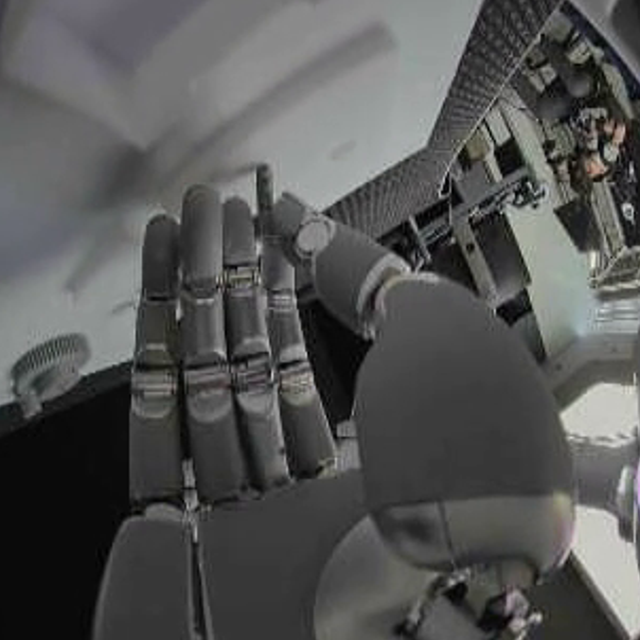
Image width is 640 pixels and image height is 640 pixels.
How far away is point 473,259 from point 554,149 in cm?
173.1

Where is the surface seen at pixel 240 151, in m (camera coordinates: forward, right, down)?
(0.110, -0.034, -0.057)

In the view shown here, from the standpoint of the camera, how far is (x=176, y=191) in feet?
0.362

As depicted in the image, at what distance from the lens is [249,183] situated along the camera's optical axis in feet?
0.441

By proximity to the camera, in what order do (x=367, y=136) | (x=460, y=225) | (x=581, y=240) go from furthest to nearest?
(x=581, y=240) → (x=460, y=225) → (x=367, y=136)

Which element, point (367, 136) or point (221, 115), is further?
point (367, 136)

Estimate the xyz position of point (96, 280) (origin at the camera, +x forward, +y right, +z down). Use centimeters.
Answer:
(12.5, -11.9, -1.5)

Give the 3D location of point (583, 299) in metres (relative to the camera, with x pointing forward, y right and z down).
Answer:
(2.465, 3.113, -0.164)

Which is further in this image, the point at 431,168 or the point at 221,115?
the point at 431,168

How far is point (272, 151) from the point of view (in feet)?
0.397

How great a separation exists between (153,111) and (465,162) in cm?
142.5

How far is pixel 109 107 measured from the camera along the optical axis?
0.188 feet

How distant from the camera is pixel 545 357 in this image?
2863mm

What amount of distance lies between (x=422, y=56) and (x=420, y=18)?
0.026m

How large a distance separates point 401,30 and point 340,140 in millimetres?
64

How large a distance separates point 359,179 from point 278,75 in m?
0.153

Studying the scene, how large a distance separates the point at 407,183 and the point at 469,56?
0.214 m

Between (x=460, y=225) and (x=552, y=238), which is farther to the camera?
(x=552, y=238)

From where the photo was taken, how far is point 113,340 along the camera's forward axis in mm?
215

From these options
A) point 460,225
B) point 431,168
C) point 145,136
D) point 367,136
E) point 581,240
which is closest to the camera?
point 145,136

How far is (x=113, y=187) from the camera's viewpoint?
0.084 metres

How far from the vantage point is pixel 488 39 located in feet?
0.383

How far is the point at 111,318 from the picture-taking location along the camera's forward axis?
0.582ft
